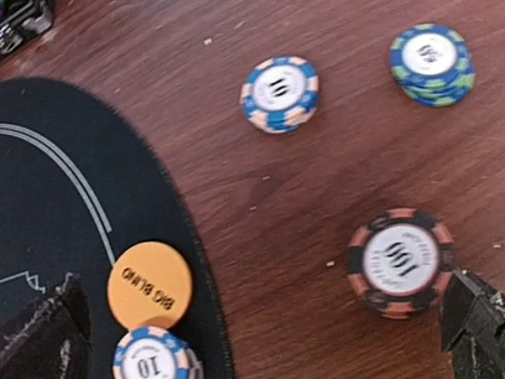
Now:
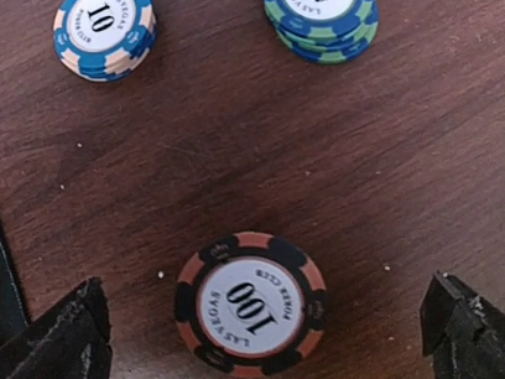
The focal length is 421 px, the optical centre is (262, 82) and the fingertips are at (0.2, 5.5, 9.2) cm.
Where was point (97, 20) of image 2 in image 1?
[276, 89]
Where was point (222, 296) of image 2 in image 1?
[380, 253]
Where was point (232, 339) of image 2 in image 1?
[388, 283]
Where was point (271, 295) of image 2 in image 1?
[415, 249]
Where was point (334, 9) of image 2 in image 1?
[442, 66]
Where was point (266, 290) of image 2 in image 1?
[412, 246]
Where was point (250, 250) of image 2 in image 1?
[399, 219]
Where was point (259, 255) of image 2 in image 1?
[406, 222]
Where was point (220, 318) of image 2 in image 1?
[380, 269]
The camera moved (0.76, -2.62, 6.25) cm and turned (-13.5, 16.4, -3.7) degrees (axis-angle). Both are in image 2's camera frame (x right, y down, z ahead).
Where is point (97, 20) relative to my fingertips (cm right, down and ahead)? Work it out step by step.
Same point in image 1: (276, 89)
Lens distortion: too large to triangulate
Depth: about 14.5 cm
Right of the camera: about -6.1 cm
Down from the camera: about -2.3 cm
From the fingertips = (right, down, depth) - fingertips = (-6.1, -2.3, 14.5) - (0.2, 5.5, 9.2) = (-6.3, -7.8, 5.3) cm
If I closed now, would that point be between the fingertips? no
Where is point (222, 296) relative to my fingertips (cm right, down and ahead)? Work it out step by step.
Same point in image 1: (380, 253)
Lens distortion: large, but it has little effect on this depth
Corrected for the turn = (380, 253) rotated by (13.5, -16.4, 3.7) degrees = (246, 144)
Parallax in y = 144 - 296 = -152 px
Pixels from centre = 144 - 82 = 62 px
Depth = (focal length * move down - pixels from centre * move ahead) / parallax = (421 * (-2.62) - 62 * 6.25) / (-152) = (-1103.02 - 387.5) / (-152) = -1490.52 / (-152) = 9.8 cm
Right of the camera: about -1.0 cm
Down from the camera: about 5.5 cm
From the fingertips = (right, down, depth) - fingertips = (-1.0, 5.5, 9.8) - (0.2, 5.5, 9.2) = (-1.2, 0.0, 0.6) cm
If I closed now, would that point be between the fingertips? maybe
